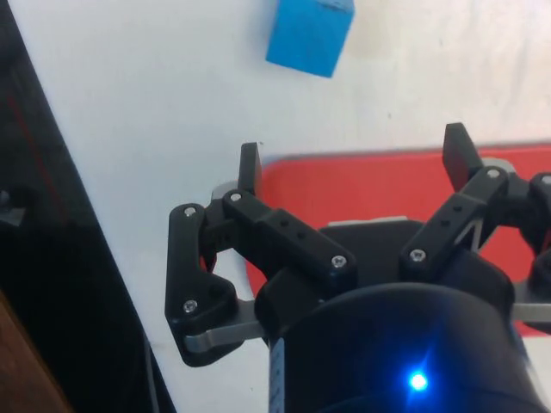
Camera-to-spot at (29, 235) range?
About 188.9 cm.

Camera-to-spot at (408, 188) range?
About 48.4 cm.

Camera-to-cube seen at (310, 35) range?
About 35.7 cm.

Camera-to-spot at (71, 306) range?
About 210.0 cm.

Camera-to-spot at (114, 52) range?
About 42.1 cm.

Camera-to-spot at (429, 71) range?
About 41.8 cm.

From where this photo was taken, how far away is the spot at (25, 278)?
About 203.7 cm.

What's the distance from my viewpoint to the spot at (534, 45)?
About 40.1 cm.

